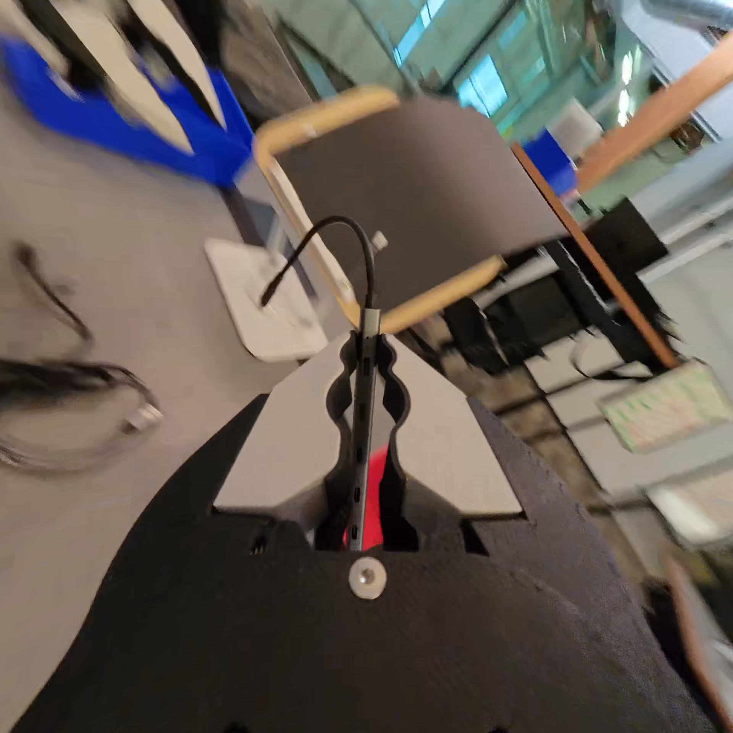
Question: Answer this for the image: the spot at pixel [700, 643] closer to the camera than the spot at pixel [263, 32]? Answer yes or no.
Answer: Yes.

Question: What depth would a depth sensor at the camera report for the spot at pixel [373, 78] in m?
Answer: Roughly 4.72 m.

Question: How far does the camera sit from the spot at pixel [522, 52] in m?
Answer: Roughly 4.33 m.

Question: The spot at pixel [475, 353] vs the spot at pixel [695, 51], which is nearer the lens?
Answer: The spot at pixel [475, 353].

Question: distance camera the spot at pixel [585, 263]
Use m.
Answer: Roughly 1.35 m.

Question: What is the true 3D distance from the spot at pixel [475, 353] to the spot at pixel [695, 51] in m?
Answer: Roughly 3.42 m.

